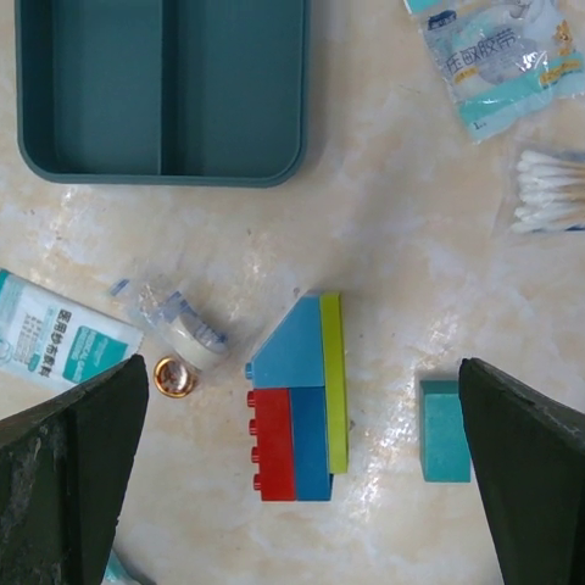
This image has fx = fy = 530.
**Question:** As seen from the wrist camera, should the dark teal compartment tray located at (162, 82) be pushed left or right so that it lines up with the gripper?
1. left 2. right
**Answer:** 2. right

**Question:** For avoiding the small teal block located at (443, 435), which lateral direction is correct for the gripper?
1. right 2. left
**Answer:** 2. left

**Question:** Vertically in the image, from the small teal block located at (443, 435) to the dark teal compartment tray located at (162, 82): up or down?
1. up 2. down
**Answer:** 1. up

